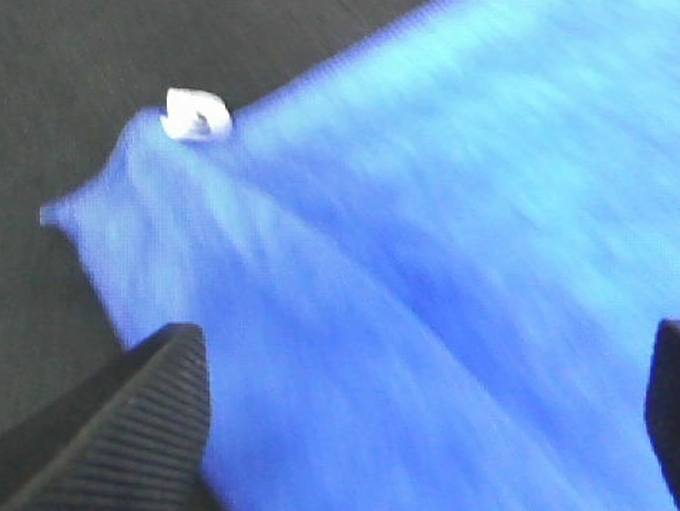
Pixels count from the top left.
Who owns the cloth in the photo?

I can't tell from the photo who owns it.

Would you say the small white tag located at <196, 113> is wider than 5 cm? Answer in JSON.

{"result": false}

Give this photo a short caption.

Blue cloth on a dark surface

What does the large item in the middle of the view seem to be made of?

It seems to be made of soft fabric.

